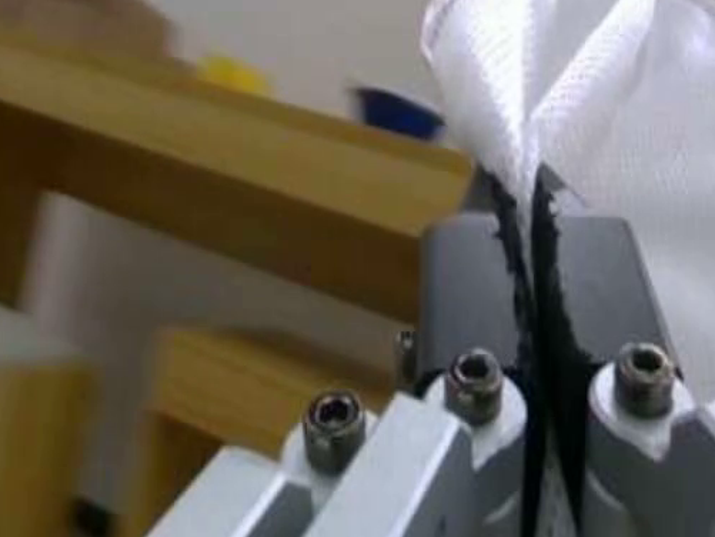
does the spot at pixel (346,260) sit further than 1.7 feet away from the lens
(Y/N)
Y.
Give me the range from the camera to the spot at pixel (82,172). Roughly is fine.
5 feet.
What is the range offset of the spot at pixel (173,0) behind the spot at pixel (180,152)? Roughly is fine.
2 feet.
